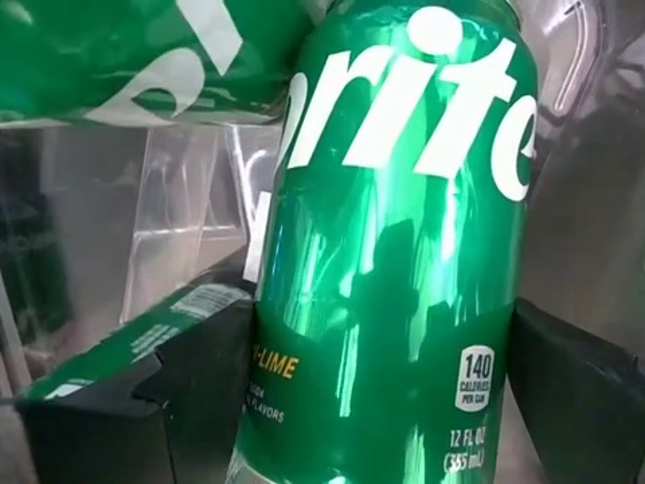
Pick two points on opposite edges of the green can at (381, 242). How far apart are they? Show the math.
True size ~ 5.2 cm
Endpoints: (269, 229), (518, 260)
Size in the image = sqrt((518 - 269)**2 + (260 - 229)**2) = 251 px
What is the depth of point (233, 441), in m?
0.08
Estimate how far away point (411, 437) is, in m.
0.08
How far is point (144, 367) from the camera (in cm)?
6.4
